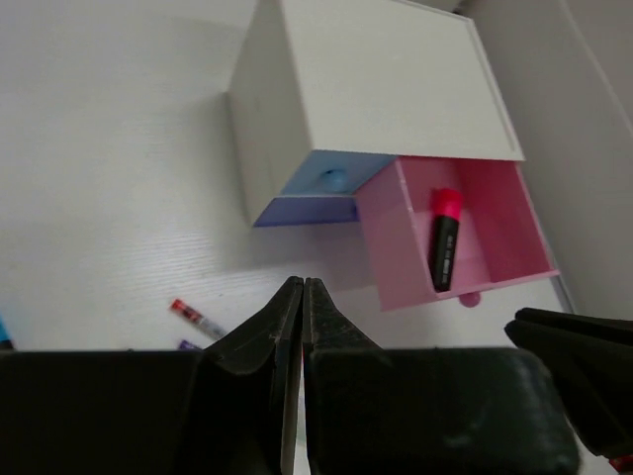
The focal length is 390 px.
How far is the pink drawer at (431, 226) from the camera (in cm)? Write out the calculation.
Physical size ≈ 16.1 cm
Endpoints: (366, 240), (530, 205)
Size in pixels = √((530 - 366)² + (240 - 205)²) = 168 px
Depth = focal length × physical size / size in pixels = 390 × 16.1 / 168 = 37.4 cm
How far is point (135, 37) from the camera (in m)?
0.410
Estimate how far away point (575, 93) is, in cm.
58.0
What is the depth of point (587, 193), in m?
0.585
